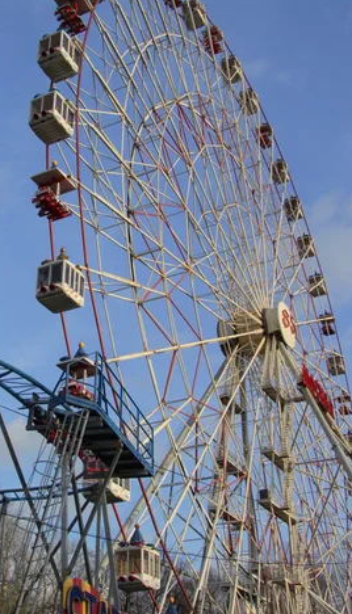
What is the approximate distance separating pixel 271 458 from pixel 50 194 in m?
11.5

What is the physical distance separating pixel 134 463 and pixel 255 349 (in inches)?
399

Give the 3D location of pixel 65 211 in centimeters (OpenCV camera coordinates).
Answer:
(-214, -184, 1473)

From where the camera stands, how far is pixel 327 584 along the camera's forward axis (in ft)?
83.5

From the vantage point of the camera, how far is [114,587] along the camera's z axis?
40.3 ft

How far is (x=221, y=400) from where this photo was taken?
21.0 metres

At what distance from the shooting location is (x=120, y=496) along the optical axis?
13595mm

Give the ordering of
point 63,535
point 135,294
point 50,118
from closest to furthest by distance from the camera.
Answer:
1. point 63,535
2. point 50,118
3. point 135,294

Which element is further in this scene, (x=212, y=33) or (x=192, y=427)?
(x=212, y=33)

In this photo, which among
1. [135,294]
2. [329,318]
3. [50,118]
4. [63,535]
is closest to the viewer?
[63,535]

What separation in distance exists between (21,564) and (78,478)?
7.45 ft

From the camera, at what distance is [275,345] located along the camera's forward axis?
2300 cm

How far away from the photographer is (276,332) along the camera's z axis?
2285 centimetres

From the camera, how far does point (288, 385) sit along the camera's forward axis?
77.9 feet

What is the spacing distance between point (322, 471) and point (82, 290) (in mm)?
15756

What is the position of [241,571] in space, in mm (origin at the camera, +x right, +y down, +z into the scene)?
(1709, 6955, 19886)

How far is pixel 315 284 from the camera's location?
30.4 m

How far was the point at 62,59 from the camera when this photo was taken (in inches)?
612

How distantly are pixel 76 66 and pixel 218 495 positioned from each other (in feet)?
35.3

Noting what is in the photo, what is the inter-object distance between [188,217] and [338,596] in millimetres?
16016

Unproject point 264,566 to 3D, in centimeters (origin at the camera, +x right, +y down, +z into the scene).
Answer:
(250, 731, 2133)

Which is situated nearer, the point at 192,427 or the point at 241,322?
the point at 192,427
